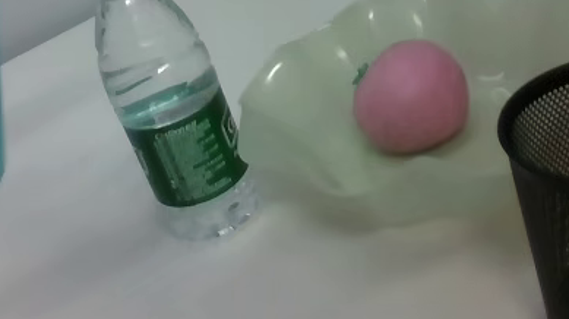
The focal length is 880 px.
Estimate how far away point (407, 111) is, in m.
0.484
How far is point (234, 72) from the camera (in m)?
0.689
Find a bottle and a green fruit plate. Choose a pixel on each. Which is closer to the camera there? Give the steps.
Bottle: at (160, 76), depth ≈ 46.3 cm
Green fruit plate: at (511, 28), depth ≈ 53.7 cm
Depths: 46.3 < 53.7
Closer: bottle
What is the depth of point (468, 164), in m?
0.484
